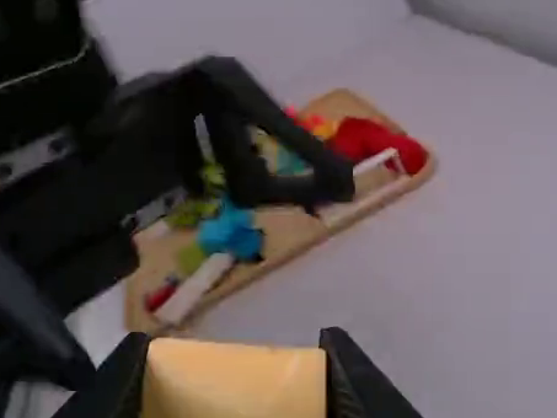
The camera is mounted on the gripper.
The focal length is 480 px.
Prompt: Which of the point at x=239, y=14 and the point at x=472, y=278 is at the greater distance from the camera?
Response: The point at x=239, y=14

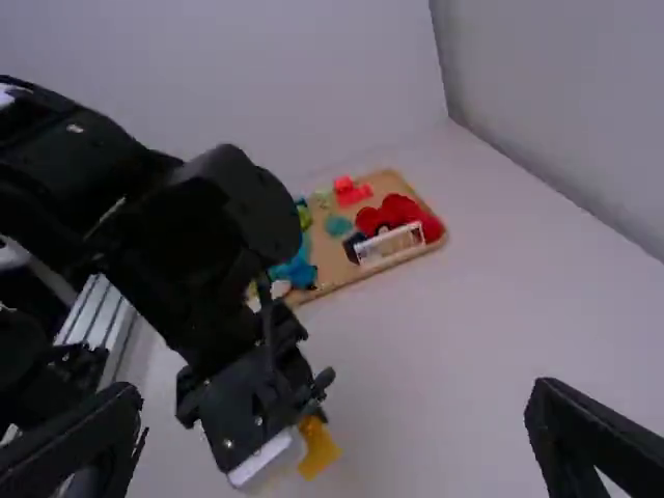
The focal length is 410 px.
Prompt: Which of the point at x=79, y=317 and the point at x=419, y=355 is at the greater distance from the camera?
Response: The point at x=79, y=317

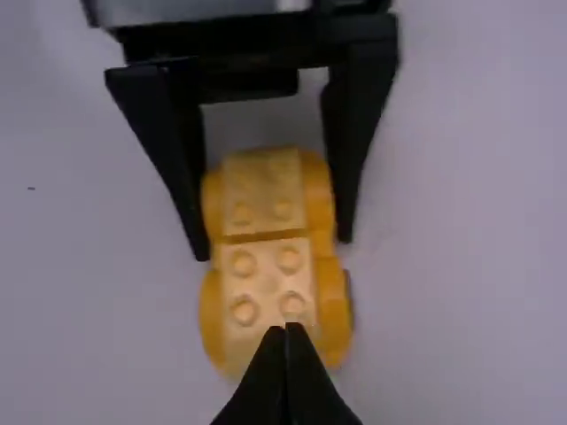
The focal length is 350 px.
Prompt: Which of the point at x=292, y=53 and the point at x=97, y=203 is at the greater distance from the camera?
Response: The point at x=97, y=203

